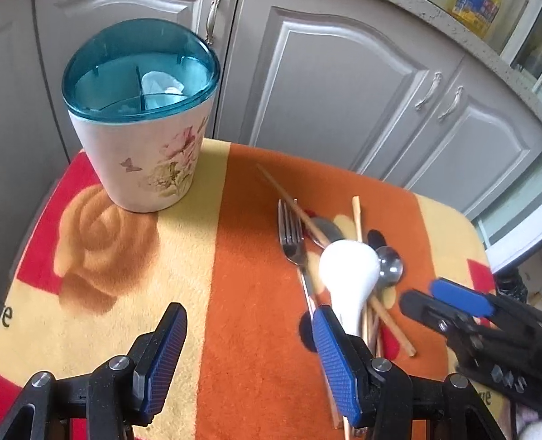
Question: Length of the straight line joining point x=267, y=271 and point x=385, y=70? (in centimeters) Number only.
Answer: 47.2

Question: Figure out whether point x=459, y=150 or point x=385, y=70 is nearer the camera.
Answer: point x=385, y=70

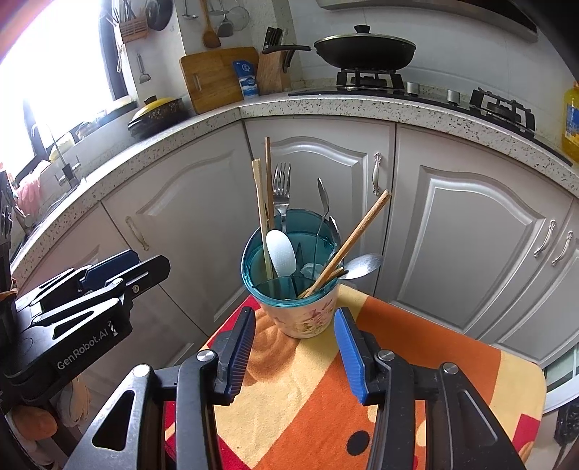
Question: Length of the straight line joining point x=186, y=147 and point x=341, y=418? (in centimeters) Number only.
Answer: 64.0

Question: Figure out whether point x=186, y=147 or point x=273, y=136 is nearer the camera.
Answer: point x=186, y=147

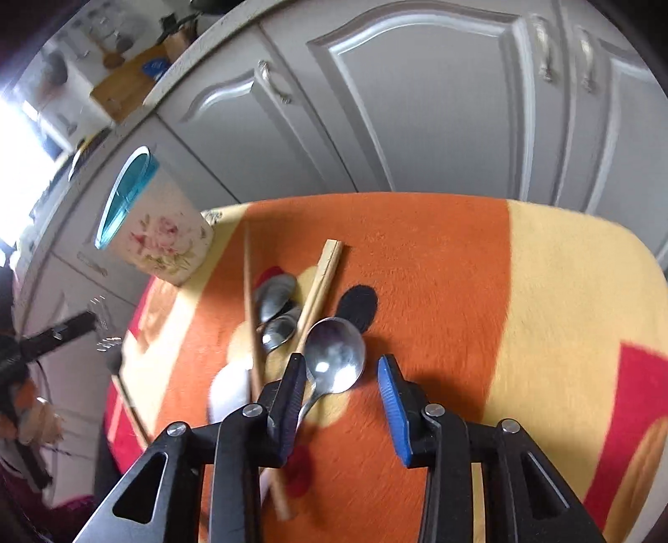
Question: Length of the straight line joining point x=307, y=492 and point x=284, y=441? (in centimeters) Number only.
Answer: 8.1

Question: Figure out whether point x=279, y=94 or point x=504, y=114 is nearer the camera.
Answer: point x=504, y=114

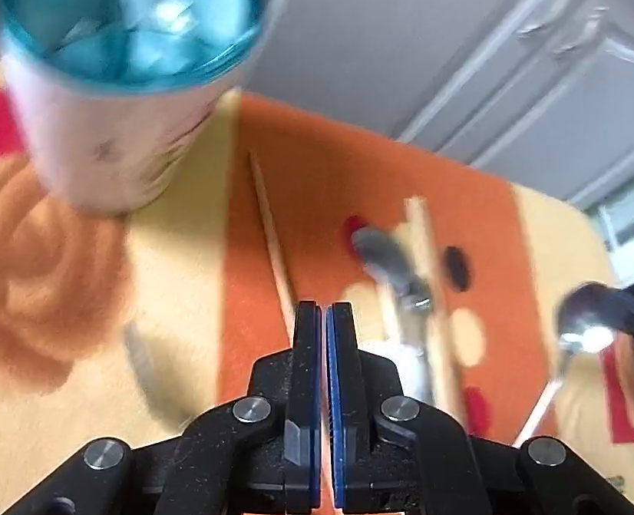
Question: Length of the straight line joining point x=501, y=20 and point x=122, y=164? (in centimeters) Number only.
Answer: 54.3

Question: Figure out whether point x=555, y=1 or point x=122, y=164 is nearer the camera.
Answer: point x=122, y=164

